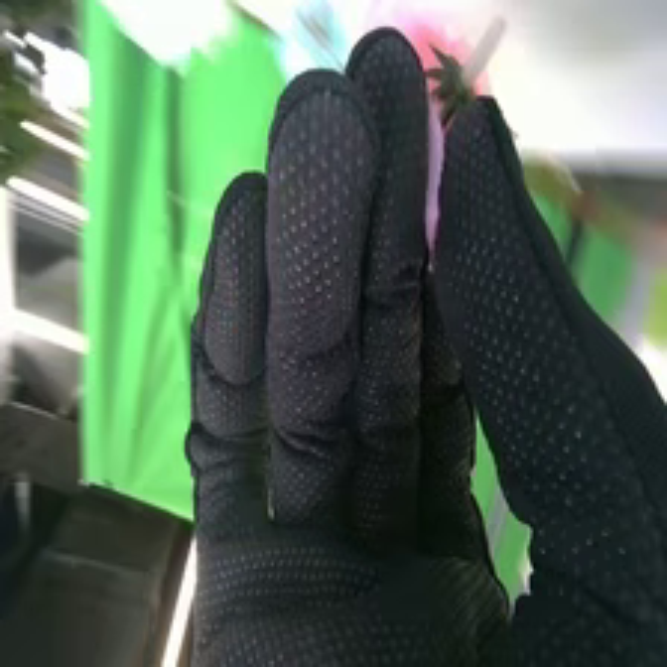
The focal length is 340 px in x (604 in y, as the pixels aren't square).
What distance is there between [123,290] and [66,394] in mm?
2532

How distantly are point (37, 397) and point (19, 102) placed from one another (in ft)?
5.377

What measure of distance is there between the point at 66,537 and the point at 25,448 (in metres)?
0.804

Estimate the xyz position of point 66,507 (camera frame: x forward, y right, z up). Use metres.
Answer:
(2.331, -1.887, -0.696)

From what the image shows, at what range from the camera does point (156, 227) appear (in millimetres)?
1169

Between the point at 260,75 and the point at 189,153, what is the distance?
0.286 meters

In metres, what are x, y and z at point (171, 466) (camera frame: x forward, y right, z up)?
(1.275, -0.630, -0.289)

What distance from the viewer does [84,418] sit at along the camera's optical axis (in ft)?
4.160

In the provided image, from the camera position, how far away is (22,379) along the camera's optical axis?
10.085ft

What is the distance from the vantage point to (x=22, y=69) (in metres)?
2.216

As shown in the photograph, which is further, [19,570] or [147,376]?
[19,570]

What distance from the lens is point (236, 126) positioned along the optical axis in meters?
1.122

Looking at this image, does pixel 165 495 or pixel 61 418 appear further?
pixel 61 418

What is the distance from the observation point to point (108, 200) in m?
1.145

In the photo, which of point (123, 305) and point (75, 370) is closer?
point (123, 305)

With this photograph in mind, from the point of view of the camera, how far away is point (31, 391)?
3.084m

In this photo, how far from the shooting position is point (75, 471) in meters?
2.535
